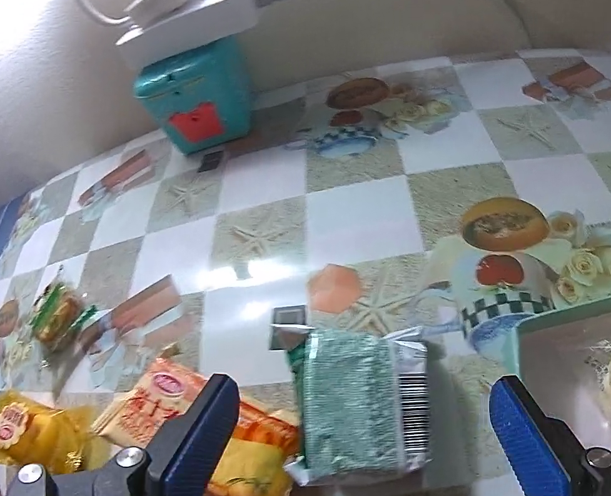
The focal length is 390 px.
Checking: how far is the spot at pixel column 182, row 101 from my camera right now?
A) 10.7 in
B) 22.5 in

A)

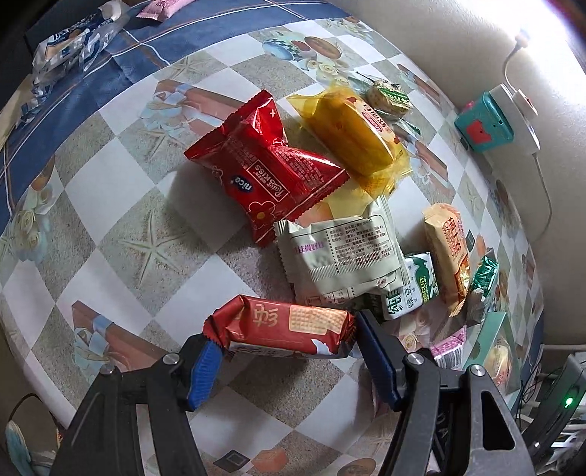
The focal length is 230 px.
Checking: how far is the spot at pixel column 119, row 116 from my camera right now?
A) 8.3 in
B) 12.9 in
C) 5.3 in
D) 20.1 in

C)

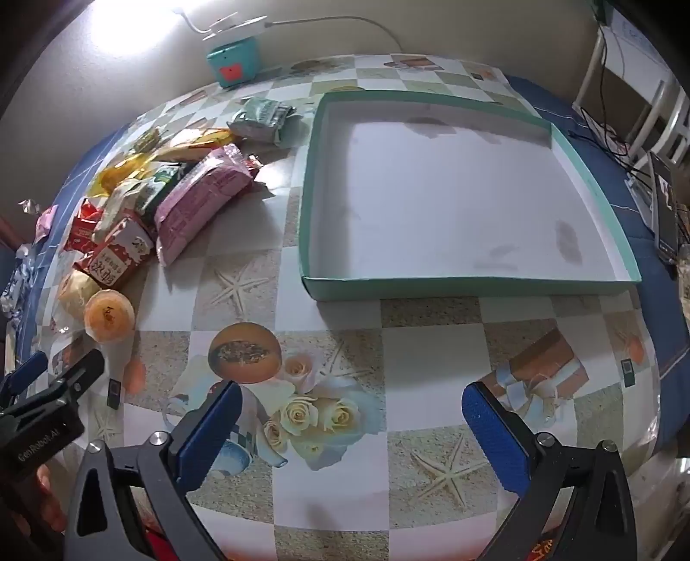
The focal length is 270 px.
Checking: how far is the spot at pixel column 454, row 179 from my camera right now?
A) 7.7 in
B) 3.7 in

A)

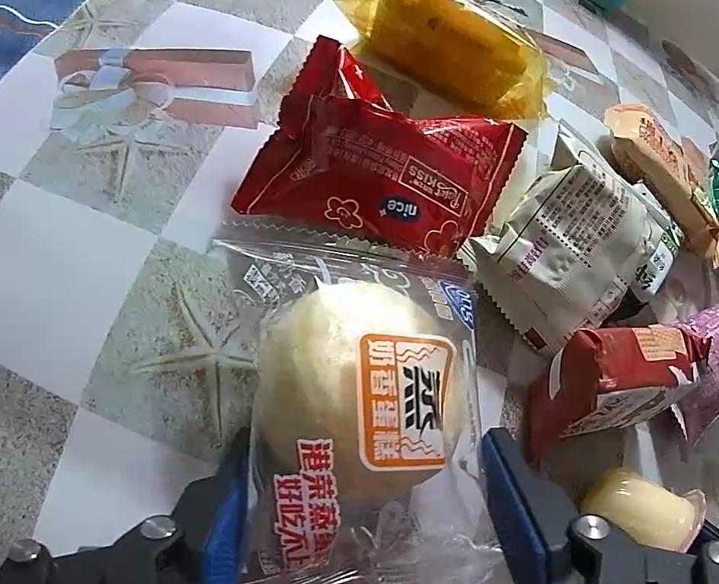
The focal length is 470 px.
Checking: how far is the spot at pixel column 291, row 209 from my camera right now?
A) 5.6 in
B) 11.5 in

A)

